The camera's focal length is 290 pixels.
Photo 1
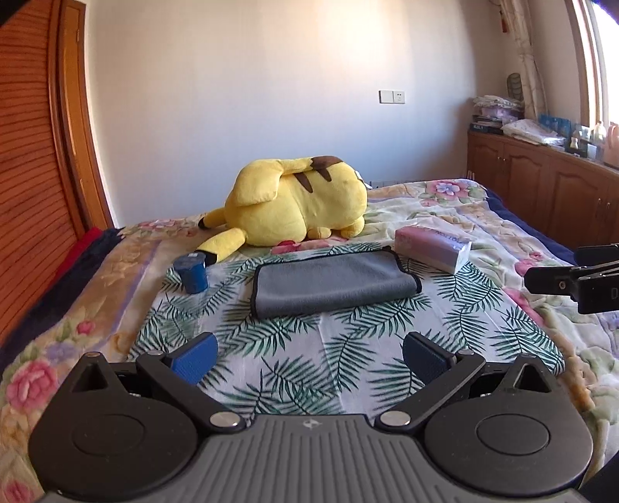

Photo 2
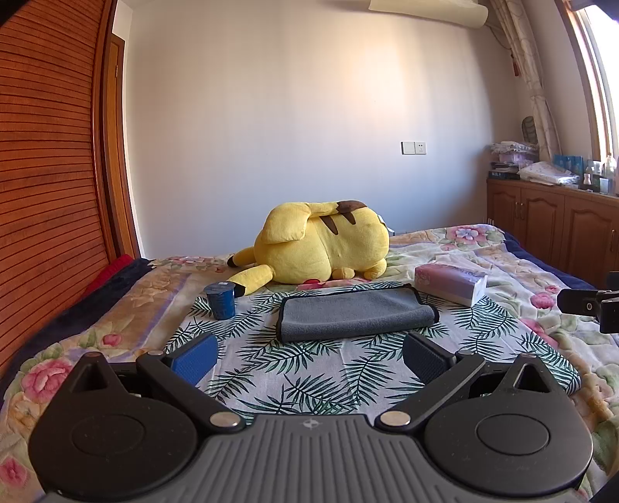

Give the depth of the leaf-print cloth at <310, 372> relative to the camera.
It's about 0.40 m away.
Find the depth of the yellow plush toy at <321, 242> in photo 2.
Depth: 0.78 m.
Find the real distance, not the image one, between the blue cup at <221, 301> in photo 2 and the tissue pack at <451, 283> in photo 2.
I'd say 0.48 m.
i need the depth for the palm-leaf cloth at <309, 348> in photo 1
Approximately 0.40 m.
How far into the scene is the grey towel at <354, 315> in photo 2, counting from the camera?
Roughly 0.53 m from the viewpoint.
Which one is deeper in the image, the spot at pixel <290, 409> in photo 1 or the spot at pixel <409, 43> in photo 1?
I'd go with the spot at pixel <409, 43> in photo 1.
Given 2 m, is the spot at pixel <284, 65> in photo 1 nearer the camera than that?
yes
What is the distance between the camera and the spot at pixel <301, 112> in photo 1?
Somewhere near 1.50 m.
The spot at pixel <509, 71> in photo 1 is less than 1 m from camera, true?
no
